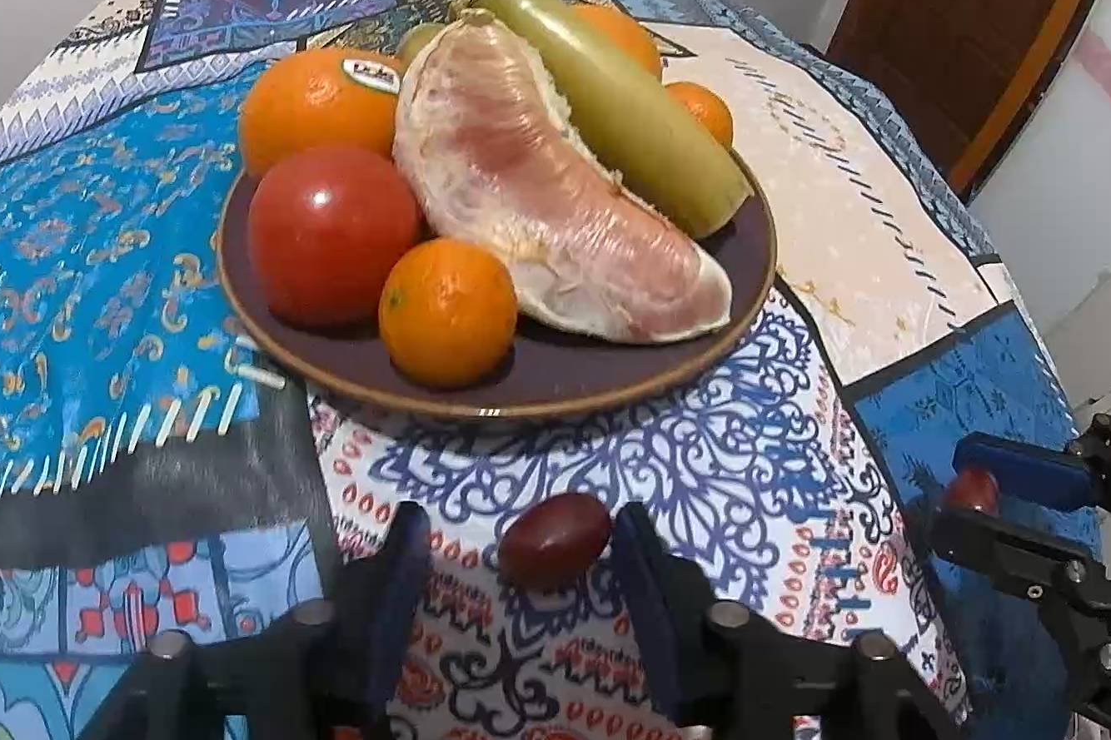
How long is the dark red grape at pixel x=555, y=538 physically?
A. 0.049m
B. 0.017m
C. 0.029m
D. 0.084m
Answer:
C. 0.029m
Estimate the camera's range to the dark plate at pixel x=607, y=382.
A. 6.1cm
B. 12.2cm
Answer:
B. 12.2cm
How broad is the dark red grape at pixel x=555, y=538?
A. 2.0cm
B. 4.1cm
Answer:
A. 2.0cm
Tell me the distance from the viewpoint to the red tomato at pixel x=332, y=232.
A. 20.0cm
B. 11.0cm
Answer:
B. 11.0cm
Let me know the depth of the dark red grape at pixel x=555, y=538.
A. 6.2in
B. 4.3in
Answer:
B. 4.3in
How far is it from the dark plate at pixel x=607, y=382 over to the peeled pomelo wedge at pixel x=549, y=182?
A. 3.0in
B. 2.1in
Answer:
B. 2.1in
